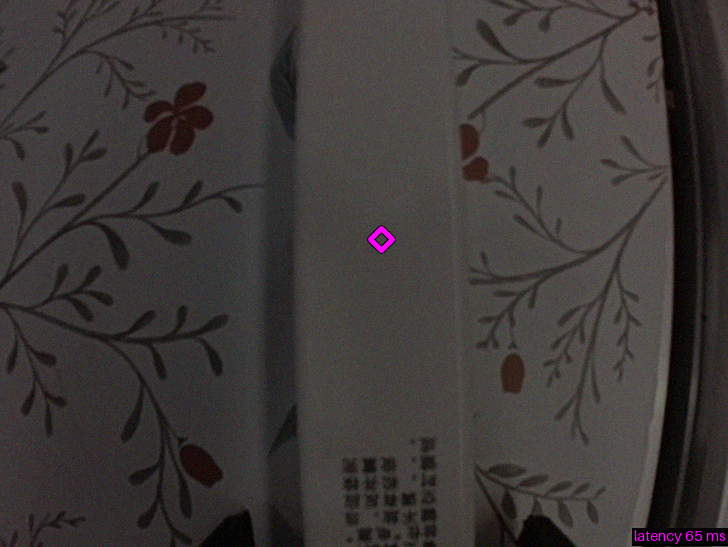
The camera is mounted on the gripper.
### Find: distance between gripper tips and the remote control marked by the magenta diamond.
Approximately 2.4 in.

